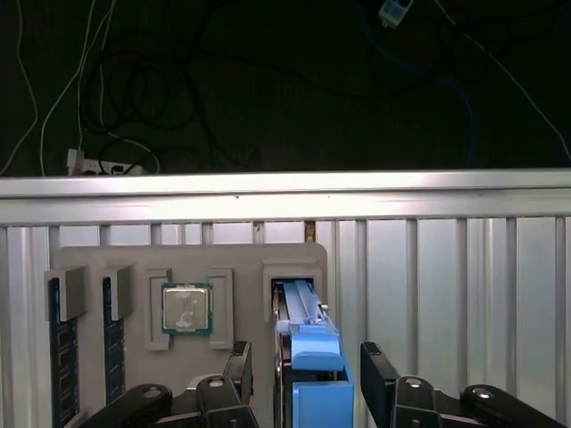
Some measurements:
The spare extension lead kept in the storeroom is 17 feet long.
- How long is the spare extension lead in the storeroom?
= 17 feet
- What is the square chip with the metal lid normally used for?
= Running a computer's instructions
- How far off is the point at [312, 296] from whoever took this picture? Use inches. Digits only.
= 7.7
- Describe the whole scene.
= A ribbed metal surface holds a grey fixture with a square chip, two upright circuit boards and a blue object in a slot. Black gripper parts reach in from the bottom edge. Beyond the metal rail is a dark area with loose cables and a white power strip.
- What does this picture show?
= A grey holder with computer parts sits on a ribbed metal surface, with black gripper parts and a blue object in the foreground.
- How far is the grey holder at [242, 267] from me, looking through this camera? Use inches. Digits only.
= 10.5
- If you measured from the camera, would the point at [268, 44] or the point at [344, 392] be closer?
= point at [344, 392]
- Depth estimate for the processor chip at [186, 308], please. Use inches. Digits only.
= 10.0
